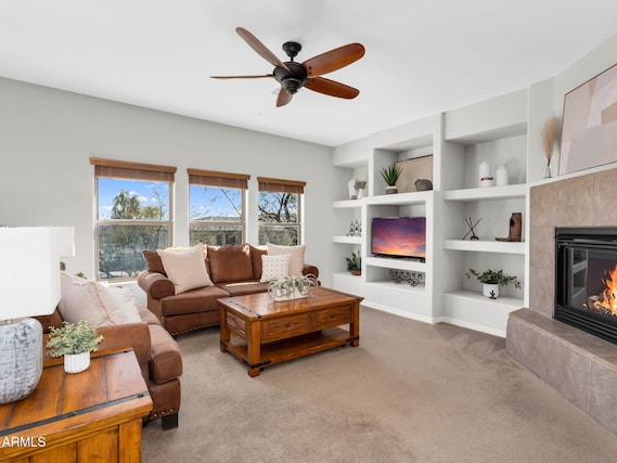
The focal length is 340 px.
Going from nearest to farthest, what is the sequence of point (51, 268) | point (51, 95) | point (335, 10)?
point (51, 268), point (335, 10), point (51, 95)

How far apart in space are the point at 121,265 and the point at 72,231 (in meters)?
1.31

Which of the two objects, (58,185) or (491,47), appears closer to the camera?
(491,47)

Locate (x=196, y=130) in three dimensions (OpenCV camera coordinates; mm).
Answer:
(-1554, -1408, 4783)

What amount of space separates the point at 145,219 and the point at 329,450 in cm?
375

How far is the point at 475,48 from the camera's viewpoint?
9.05ft

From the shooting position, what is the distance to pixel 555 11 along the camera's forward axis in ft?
7.44

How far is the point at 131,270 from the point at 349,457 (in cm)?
371

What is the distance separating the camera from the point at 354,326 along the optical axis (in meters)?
3.38

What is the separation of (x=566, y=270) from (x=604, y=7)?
195 centimetres

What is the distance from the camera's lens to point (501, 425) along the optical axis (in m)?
2.06

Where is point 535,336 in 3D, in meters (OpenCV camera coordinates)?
(1.86, 0.86, 2.76)

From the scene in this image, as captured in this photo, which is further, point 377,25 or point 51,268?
point 377,25

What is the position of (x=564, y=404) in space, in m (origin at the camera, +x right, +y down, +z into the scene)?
(1.73, 1.17, 2.28)

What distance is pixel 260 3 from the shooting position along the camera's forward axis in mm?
2262

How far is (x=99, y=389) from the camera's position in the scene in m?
1.34

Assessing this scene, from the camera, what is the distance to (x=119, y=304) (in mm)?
2082

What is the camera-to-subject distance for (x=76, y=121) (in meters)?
3.93

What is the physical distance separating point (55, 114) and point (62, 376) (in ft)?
11.5

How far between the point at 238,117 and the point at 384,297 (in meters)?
3.26

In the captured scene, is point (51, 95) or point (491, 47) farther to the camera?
point (51, 95)

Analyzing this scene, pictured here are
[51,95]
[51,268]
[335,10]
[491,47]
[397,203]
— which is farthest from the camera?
[397,203]

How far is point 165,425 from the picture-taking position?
2022mm
